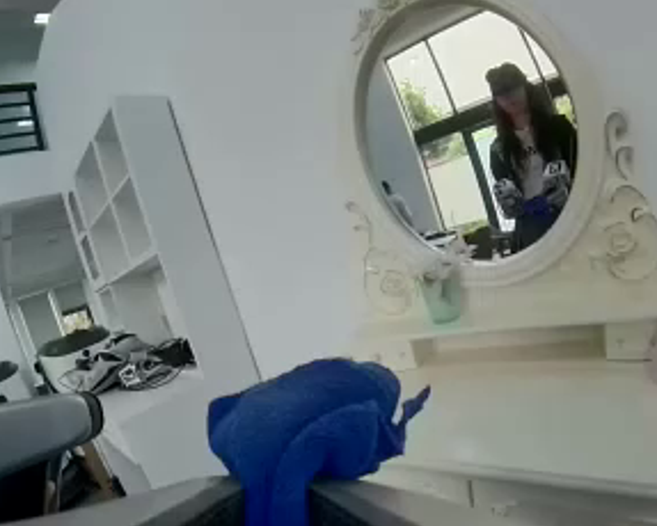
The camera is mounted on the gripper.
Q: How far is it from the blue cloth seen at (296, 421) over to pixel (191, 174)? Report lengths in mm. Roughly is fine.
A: 1386 millimetres
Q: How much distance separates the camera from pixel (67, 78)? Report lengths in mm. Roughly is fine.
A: 1964 millimetres
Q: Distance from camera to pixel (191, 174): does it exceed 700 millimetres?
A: yes
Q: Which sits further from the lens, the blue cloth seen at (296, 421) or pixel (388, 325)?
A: pixel (388, 325)
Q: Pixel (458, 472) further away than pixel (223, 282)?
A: no
